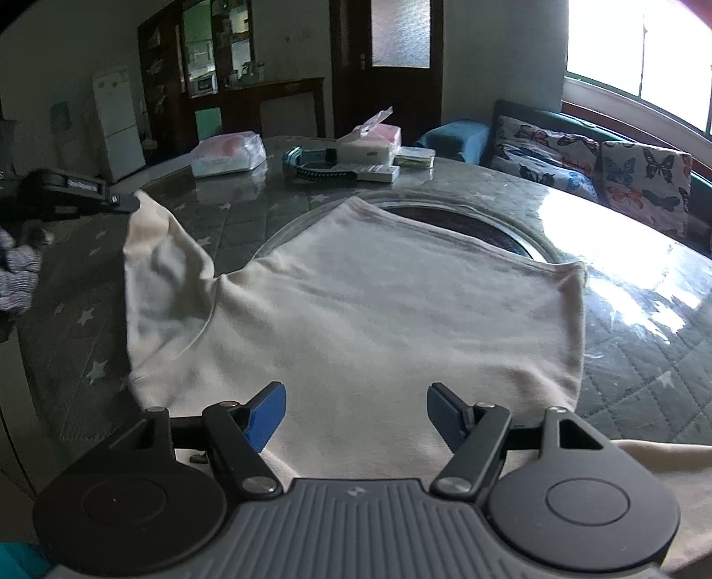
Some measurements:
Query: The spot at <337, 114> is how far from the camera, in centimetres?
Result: About 230.3 cm
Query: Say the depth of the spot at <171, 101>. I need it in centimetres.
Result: About 317.2 cm
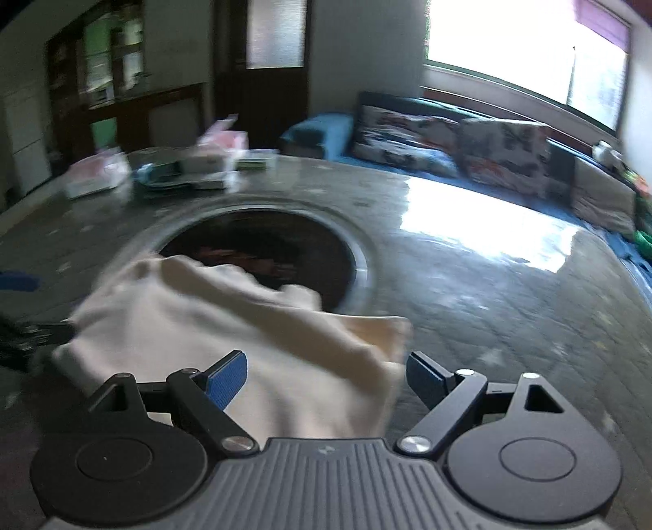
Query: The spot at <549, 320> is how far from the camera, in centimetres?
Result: About 25.7 cm
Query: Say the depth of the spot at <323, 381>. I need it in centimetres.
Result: About 18.7 cm
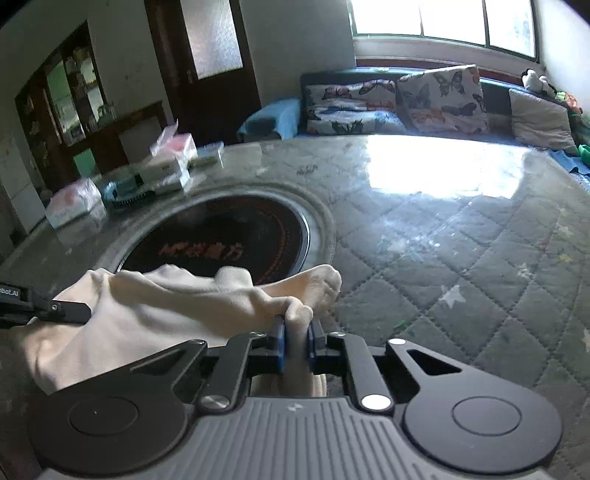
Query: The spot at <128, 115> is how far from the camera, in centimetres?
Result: About 178.2 cm
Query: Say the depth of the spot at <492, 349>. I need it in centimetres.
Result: About 14.6 cm
